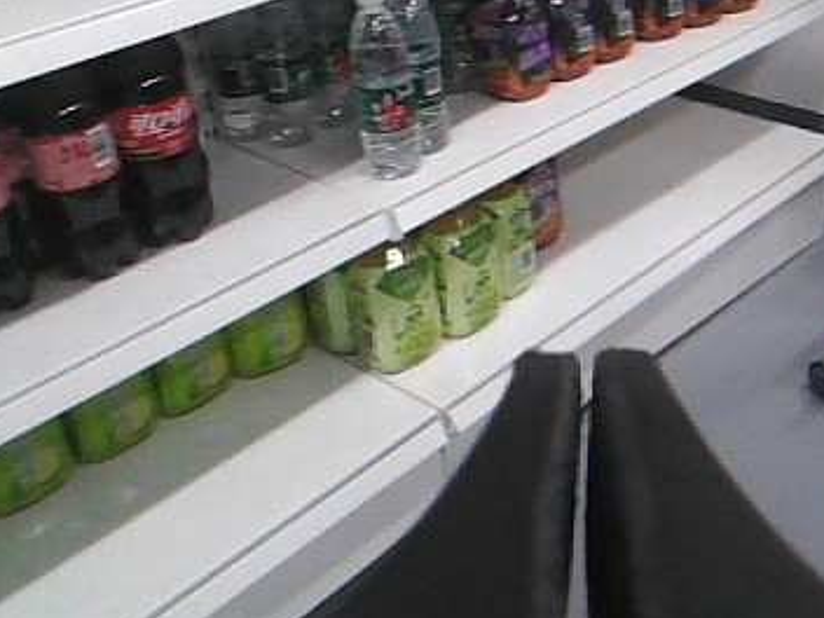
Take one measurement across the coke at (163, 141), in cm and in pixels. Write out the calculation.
Physical size: about 7.5 cm
Edge pixels: (120, 150), (198, 134)
Size in pixels = sqrt((198 - 120)^2 + (150 - 134)^2) = 80 px
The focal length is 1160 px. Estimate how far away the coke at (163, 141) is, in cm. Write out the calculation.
Depth = focal length * physical size / size in pixels = 1160 * 7.5 / 80 = 108.8 cm
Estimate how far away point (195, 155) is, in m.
1.179
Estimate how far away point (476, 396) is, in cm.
133.9
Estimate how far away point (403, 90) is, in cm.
126.9
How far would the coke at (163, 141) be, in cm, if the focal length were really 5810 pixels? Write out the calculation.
Depth = focal length * physical size / size in pixels = 5810 * 7.5 / 80 = 544.7 cm
